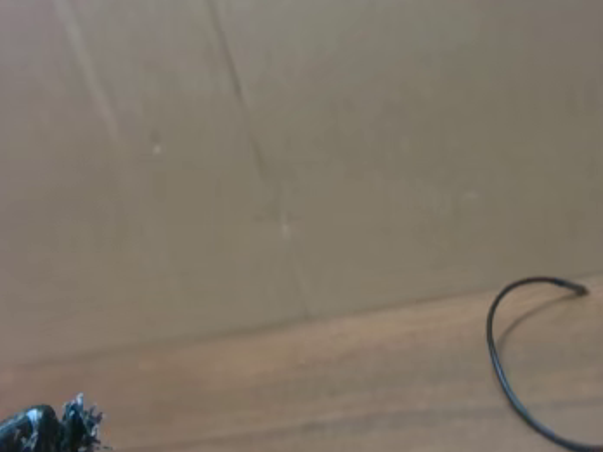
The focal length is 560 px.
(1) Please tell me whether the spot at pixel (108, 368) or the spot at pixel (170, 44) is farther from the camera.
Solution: the spot at pixel (108, 368)
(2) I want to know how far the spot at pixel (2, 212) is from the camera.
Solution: 64.1 cm
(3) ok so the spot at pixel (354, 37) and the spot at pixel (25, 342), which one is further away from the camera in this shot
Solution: the spot at pixel (25, 342)
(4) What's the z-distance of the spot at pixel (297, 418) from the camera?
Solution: 48.8 cm
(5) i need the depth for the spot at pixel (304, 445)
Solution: 45.8 cm
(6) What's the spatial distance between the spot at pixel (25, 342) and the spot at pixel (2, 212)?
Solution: 17.2 cm
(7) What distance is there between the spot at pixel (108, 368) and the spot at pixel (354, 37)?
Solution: 46.1 cm
